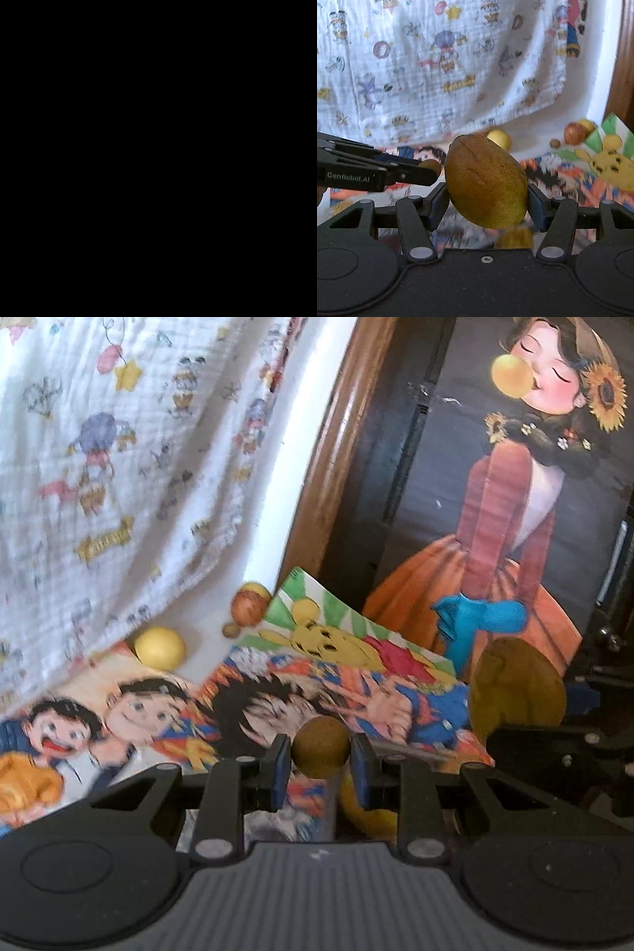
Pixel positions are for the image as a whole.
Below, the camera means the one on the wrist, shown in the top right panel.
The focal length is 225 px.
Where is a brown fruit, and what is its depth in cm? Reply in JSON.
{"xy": [485, 185], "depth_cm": 12.0}
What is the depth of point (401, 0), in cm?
33.8
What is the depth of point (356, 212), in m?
0.078
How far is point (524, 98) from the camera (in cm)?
52.5
